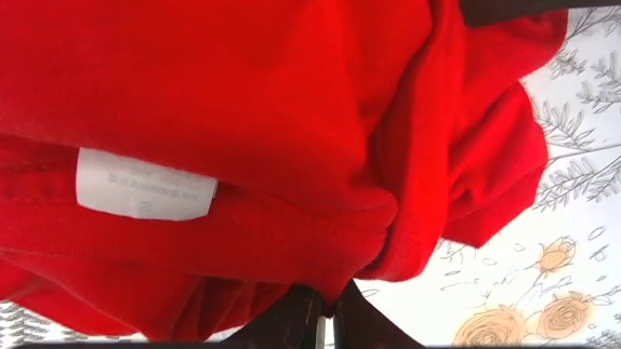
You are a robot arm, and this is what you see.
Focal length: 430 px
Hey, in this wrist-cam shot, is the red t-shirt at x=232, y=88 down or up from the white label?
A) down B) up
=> B)
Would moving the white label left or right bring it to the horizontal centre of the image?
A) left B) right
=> B)
